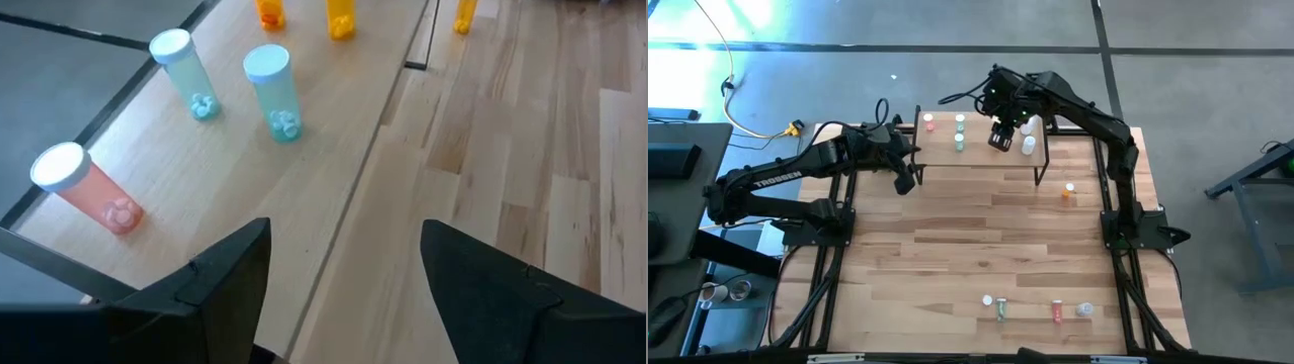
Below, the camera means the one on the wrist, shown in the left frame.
Question: Relative to my gripper, is the pink bottle near (89, 189) on the left or the right?
(A) right
(B) left
Answer: B

Question: How far forward along the approach axis does the pink bottle near (89, 189) sit relative to the gripper's fingertips?
(A) 7.1 centimeters
(B) 33.2 centimeters
(C) 11.9 centimeters
(D) 19.9 centimeters
Answer: A

